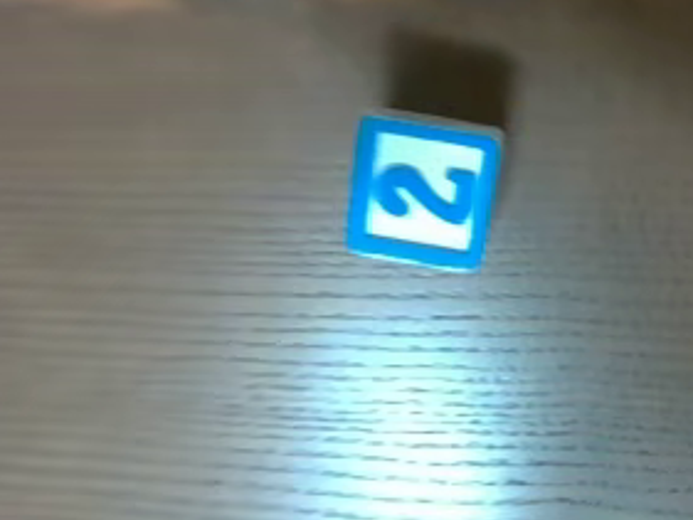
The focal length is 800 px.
The real width of the blue-topped cube is roughly 2.8 cm.
The image puts the blue-topped cube at a depth of 16.3 cm.
